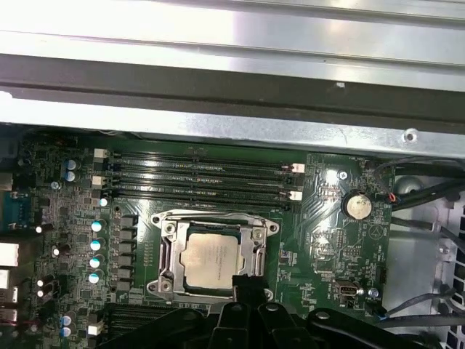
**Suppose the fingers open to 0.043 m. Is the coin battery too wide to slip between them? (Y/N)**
N

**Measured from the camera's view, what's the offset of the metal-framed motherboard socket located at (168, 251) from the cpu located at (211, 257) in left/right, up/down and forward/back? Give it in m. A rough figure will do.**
0.04 m left, then 0.00 m up, then 0.00 m forward

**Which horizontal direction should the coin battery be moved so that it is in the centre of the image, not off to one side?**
left

